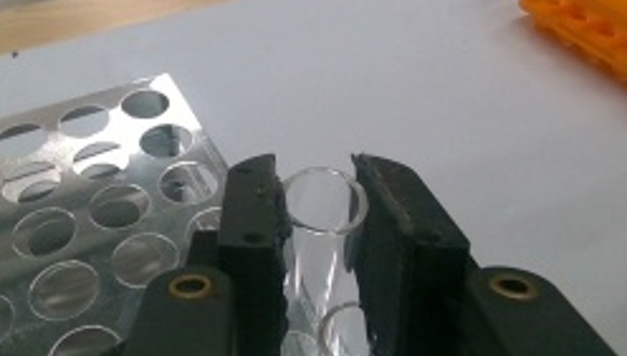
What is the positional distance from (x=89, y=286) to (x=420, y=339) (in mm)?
100

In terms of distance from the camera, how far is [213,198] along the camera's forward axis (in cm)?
17.5

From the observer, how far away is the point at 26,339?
13.4 cm

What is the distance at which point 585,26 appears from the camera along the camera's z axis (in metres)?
0.37

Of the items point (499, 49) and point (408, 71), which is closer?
point (408, 71)

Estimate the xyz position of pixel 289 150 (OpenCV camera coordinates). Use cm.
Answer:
(-1.4, -1.5, 30.1)

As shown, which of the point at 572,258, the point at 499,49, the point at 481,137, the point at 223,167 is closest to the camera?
the point at 223,167

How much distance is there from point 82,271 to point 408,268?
0.11 meters

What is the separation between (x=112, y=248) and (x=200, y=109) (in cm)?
17.5

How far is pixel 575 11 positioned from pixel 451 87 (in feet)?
0.35

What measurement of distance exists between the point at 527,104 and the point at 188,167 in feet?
0.78

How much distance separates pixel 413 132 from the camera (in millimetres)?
318

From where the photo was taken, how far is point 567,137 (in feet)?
1.06

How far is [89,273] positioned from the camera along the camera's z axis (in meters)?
0.15

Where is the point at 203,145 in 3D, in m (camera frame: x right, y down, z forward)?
(-0.039, -0.012, 0.193)

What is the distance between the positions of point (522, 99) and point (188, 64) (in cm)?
20.7

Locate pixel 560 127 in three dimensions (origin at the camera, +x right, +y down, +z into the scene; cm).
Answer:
(14.0, -2.9, 33.0)

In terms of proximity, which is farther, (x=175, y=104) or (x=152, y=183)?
(x=175, y=104)

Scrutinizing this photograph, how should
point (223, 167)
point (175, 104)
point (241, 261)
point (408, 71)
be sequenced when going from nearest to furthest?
point (241, 261), point (223, 167), point (175, 104), point (408, 71)

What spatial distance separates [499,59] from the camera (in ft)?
1.23

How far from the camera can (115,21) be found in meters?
0.42

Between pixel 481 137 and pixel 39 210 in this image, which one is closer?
pixel 39 210

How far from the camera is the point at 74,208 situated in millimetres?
166
